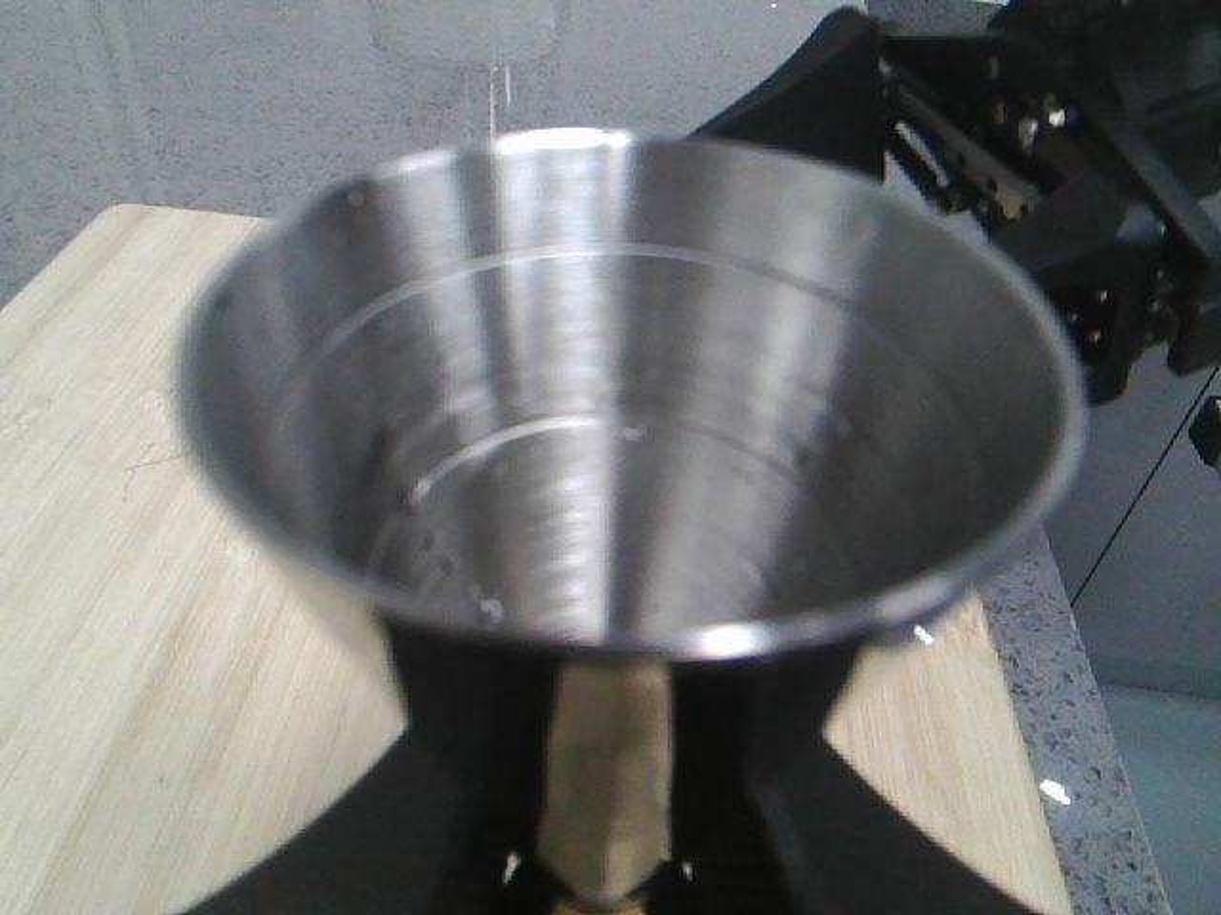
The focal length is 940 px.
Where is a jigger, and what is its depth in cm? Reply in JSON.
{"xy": [638, 424], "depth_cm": 11.2}
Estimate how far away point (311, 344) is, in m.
0.08
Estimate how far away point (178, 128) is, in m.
0.43
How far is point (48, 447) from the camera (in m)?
0.24
